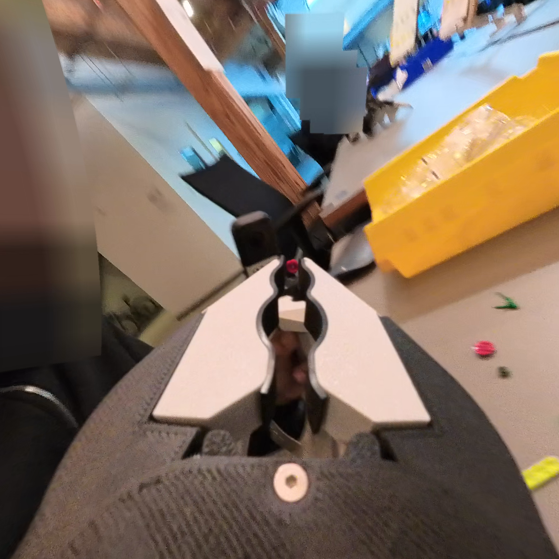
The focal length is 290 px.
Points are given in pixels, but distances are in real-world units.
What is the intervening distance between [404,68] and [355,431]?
201.4 centimetres

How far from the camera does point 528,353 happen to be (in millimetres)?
214

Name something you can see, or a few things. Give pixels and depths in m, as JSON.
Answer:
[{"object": "lime plate", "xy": [544, 472], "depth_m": 0.158}, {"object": "yellow bin", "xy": [504, 184], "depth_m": 0.293}]

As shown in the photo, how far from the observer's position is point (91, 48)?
3.813 m

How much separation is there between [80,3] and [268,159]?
3396 millimetres

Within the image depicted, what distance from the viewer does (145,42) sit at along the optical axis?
406.4 cm

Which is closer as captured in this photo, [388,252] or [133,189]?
[388,252]

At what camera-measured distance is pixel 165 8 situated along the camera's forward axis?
150.0 cm

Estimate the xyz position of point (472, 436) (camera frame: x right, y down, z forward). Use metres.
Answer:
(0.041, 0.034, 0.058)

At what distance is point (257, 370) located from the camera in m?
0.075

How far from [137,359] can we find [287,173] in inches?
62.66

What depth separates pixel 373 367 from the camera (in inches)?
2.94

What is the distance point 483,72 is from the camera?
69.6 cm

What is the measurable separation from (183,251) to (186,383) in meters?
4.644

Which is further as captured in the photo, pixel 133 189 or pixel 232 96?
pixel 133 189

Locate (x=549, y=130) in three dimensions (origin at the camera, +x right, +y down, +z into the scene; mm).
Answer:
(253, -138, 258)

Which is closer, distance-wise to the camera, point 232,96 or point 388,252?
point 388,252

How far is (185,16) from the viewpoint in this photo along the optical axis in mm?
1662
